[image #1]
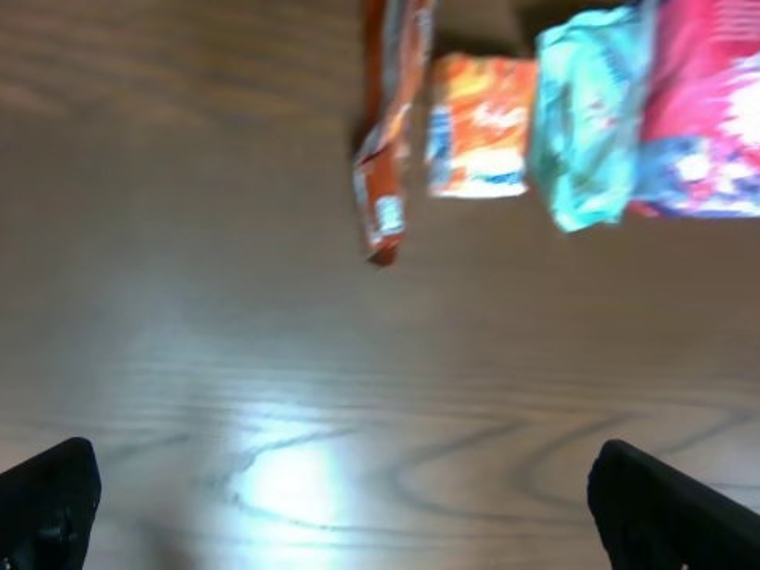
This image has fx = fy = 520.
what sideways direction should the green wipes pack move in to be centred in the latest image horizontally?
Left
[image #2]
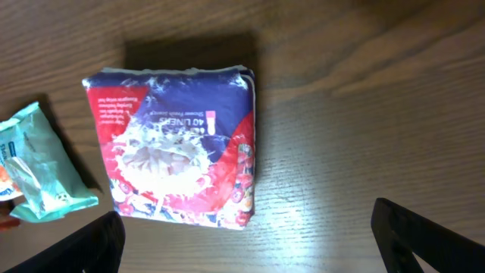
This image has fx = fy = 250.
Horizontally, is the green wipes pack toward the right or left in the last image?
Left
